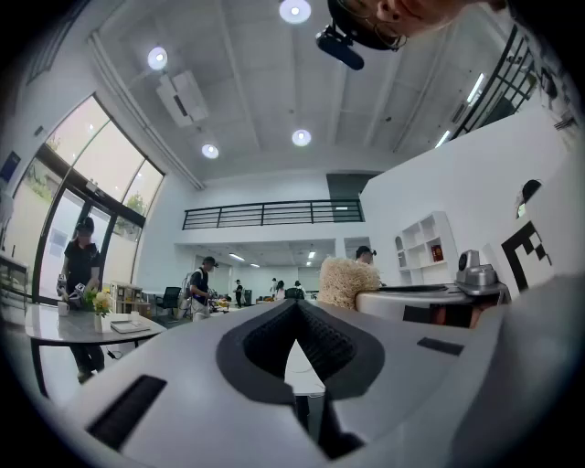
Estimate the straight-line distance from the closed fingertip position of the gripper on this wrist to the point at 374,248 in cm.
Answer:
384.1

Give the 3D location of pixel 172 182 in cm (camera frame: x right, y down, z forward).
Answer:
(-415.9, -169.9, 365.3)

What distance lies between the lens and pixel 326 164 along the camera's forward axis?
463.5 centimetres

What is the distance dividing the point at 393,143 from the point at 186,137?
7.804m

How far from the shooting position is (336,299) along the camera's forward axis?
0.448 feet

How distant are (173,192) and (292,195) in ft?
13.659

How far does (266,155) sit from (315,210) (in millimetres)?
2887

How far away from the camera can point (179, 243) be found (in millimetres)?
3863

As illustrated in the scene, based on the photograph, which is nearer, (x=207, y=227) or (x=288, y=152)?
(x=207, y=227)

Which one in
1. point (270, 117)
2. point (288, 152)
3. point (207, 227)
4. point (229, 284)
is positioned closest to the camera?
point (270, 117)

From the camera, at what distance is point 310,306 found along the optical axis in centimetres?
9.5

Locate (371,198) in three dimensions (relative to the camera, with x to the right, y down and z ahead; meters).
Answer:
(2.096, -0.905, 3.415)

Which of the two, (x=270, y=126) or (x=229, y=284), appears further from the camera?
(x=229, y=284)

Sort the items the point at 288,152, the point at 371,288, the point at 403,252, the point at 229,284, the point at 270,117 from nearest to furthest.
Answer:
the point at 371,288, the point at 403,252, the point at 270,117, the point at 288,152, the point at 229,284

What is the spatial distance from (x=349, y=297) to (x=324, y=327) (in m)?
0.072

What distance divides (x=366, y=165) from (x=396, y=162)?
63.46 inches

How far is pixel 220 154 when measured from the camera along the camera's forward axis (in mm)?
4496

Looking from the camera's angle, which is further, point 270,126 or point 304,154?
point 304,154

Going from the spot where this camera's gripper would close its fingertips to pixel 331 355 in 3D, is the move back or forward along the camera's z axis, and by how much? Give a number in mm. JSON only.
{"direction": "back", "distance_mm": 48}

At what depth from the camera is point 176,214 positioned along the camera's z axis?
3.915 m

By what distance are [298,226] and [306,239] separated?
0.471m

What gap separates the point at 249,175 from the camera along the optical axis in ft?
15.409

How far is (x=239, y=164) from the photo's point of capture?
480.1 centimetres

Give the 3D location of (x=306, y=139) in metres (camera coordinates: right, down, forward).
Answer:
(0.371, -2.797, 3.697)

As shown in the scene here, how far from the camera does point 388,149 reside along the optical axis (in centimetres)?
478.5

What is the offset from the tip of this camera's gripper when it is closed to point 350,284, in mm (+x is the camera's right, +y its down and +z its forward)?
(51, 2, 23)

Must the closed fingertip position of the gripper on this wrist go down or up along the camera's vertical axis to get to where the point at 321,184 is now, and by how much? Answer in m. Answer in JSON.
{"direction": "up", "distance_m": 1.757}
